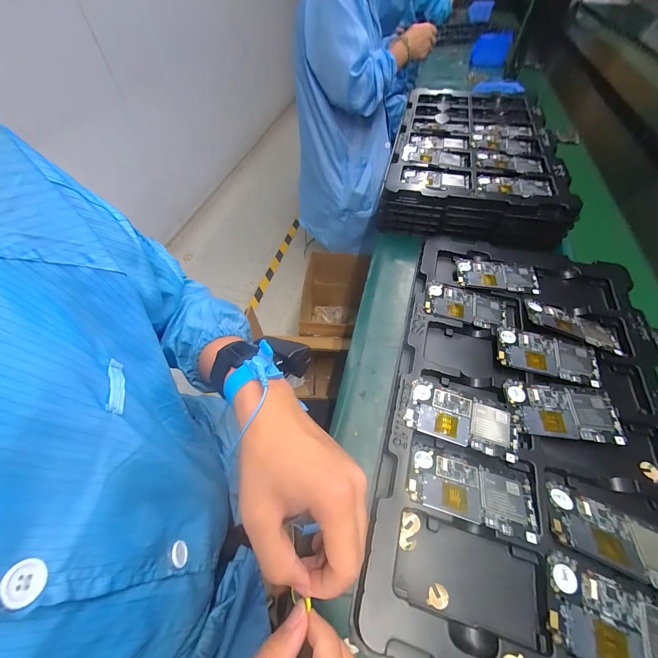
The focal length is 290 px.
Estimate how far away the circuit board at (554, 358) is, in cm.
39.2
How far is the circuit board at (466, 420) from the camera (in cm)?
34.7
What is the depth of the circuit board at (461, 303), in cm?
44.8
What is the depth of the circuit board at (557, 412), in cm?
34.9
